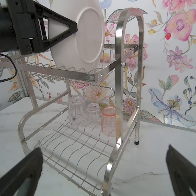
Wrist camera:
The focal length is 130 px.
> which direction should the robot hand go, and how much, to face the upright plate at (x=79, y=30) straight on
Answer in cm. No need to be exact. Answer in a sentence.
Depth aside, aligning with the upright plate at (x=79, y=30) needs a move of 4 cm left and 6 cm up.
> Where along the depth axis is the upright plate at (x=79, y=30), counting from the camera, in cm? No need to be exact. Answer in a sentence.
The upright plate at (x=79, y=30) lies at roughly 25 cm from the camera.
